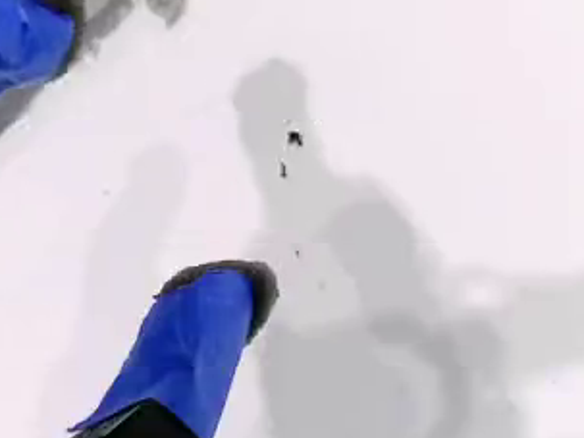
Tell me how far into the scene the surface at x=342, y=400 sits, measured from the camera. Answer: 8.6 in.
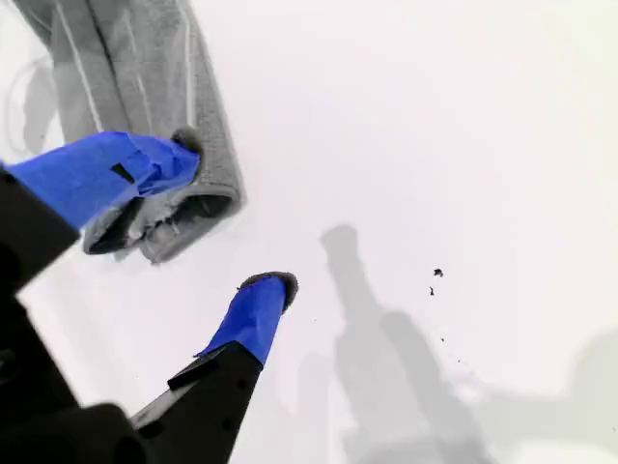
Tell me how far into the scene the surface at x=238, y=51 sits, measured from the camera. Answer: 9.7 in.
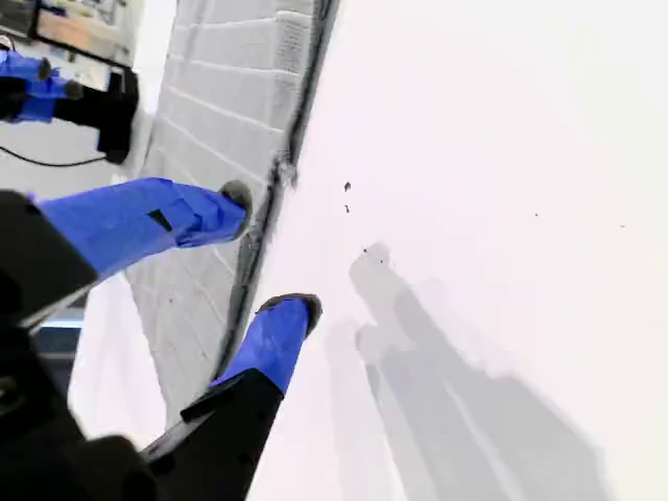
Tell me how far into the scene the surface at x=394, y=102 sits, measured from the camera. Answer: 6.2 in.
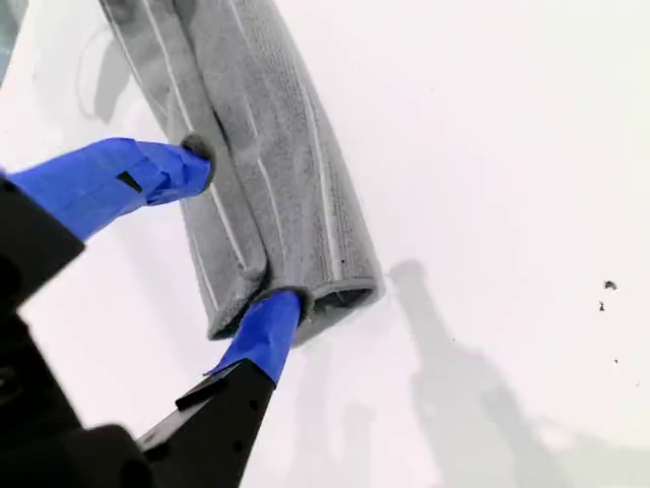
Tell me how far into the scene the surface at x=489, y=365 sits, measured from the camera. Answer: 8.2 in.
